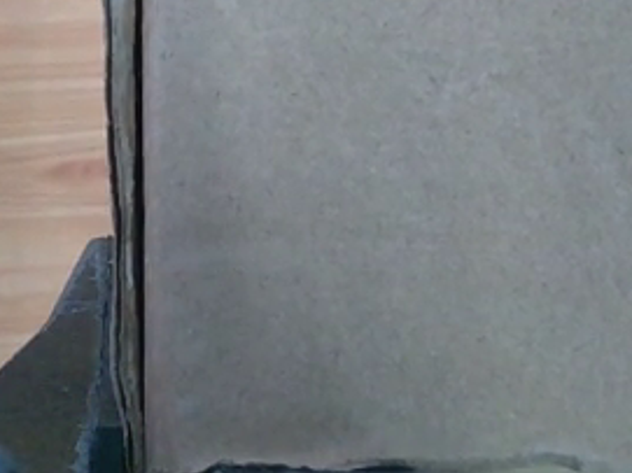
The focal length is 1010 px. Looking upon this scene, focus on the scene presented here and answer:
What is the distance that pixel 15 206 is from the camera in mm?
261

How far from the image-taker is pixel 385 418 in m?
0.079

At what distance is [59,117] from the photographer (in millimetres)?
267

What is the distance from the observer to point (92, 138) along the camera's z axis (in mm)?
267

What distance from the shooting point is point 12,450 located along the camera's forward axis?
0.249 ft
